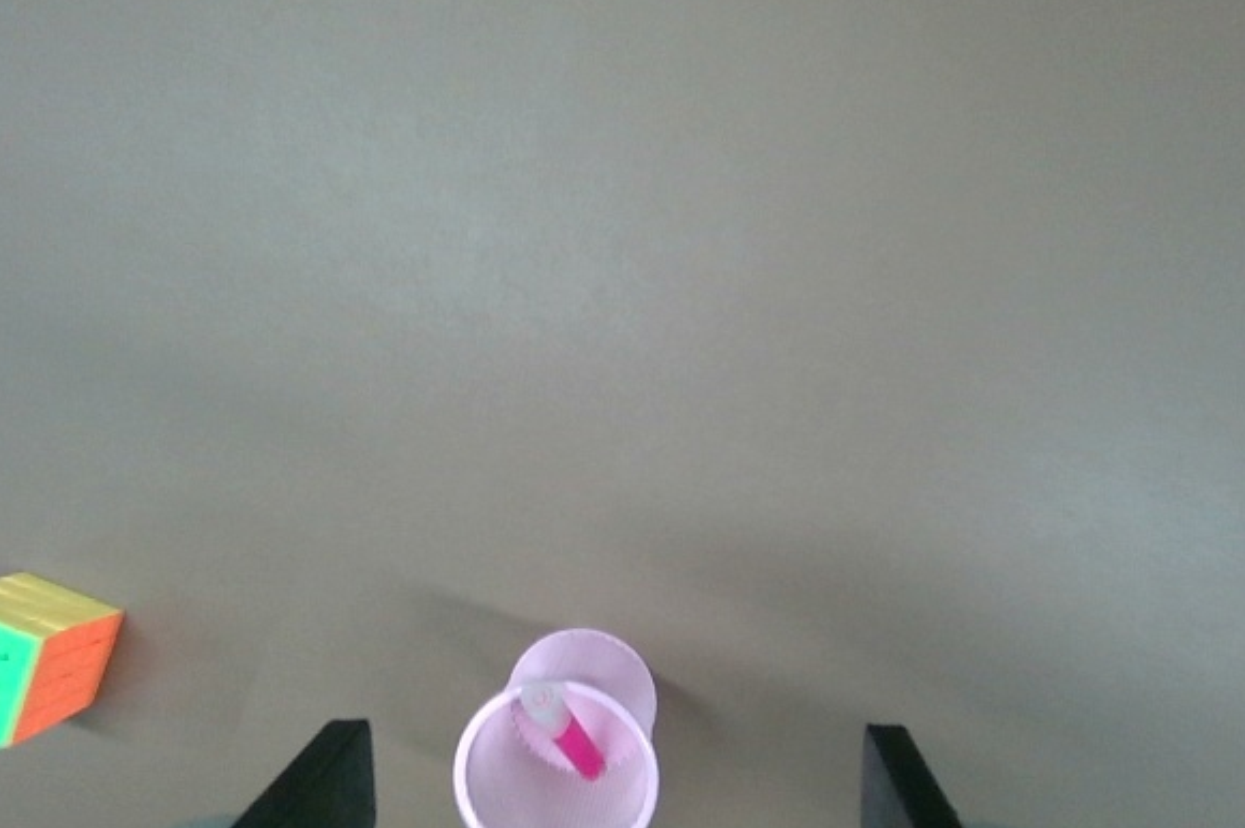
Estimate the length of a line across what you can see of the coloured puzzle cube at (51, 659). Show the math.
Actual span: about 7.6 cm
Endpoints: (51, 582), (51, 726)
Span in pixels = 726 - 582 = 144 px
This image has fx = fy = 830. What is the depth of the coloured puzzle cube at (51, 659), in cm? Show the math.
Depth = focal length * actual span / span in pixels = 830 * 7.6 / 144 = 43.8 cm
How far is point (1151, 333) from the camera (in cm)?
44.3
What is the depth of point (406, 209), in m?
0.45
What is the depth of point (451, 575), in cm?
46.0
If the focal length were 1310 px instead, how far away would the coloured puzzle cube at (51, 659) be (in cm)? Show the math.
Depth = focal length * actual span / span in pixels = 1310 * 7.6 / 144 = 69.1 cm
